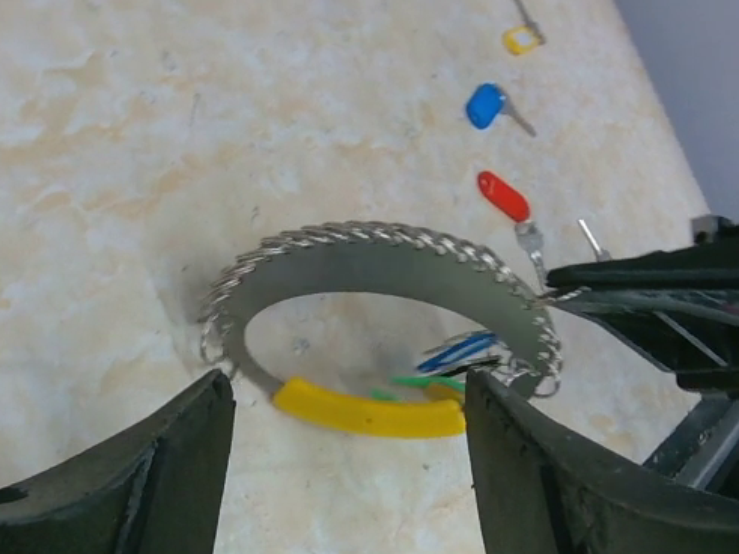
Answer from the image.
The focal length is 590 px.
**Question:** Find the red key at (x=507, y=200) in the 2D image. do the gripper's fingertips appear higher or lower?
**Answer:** lower

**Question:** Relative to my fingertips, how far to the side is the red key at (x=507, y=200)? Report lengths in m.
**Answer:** 0.107 m to the right

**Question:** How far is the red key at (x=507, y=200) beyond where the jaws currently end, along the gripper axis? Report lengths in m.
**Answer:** 0.236 m

